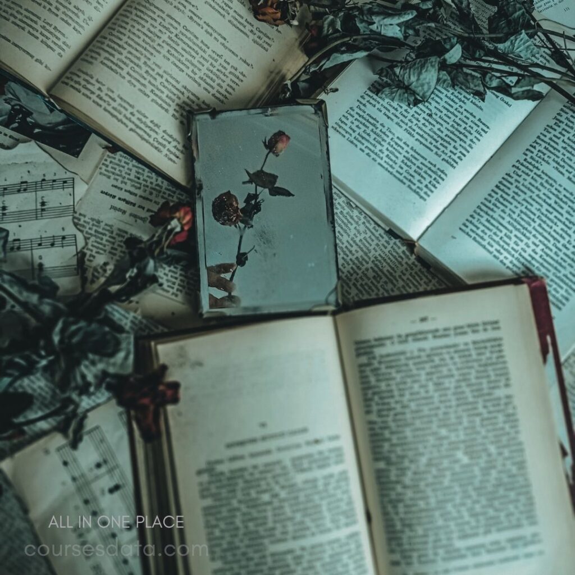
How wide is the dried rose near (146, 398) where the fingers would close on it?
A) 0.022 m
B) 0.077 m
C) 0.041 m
C) 0.041 m

